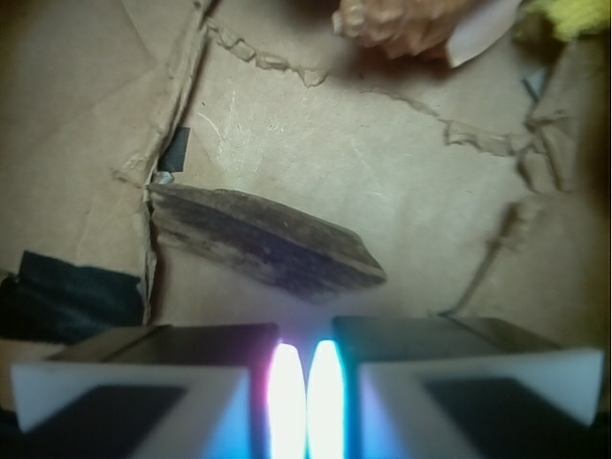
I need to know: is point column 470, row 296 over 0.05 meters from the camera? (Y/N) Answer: Y.
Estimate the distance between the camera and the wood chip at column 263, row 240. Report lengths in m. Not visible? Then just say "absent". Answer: Maybe 0.09 meters.
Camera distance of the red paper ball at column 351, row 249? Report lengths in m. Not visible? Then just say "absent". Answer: absent
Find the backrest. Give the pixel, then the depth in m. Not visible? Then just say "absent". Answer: absent
